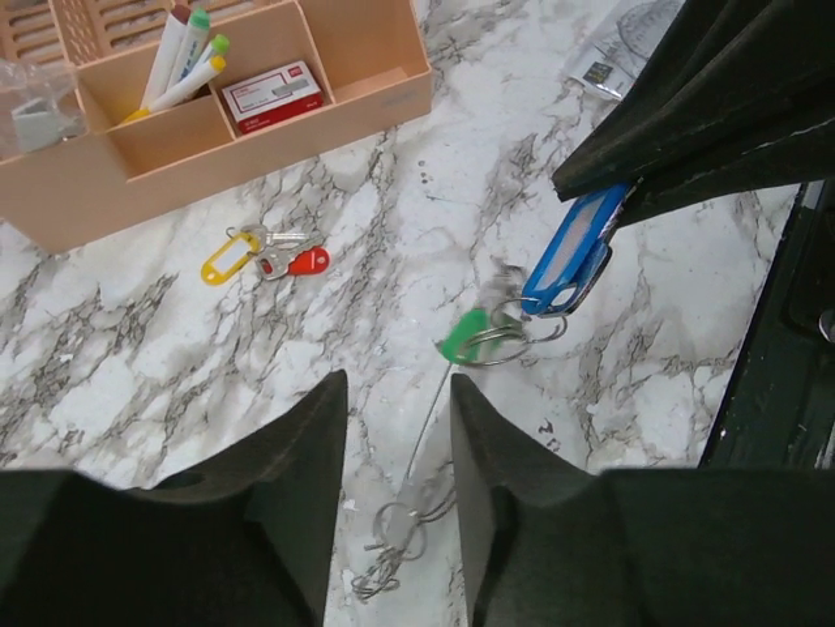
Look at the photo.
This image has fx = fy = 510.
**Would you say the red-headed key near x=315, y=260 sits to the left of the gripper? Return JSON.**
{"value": true}

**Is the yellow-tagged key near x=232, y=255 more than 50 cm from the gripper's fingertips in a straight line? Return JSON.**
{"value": false}

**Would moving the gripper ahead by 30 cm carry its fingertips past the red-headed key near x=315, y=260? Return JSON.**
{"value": true}

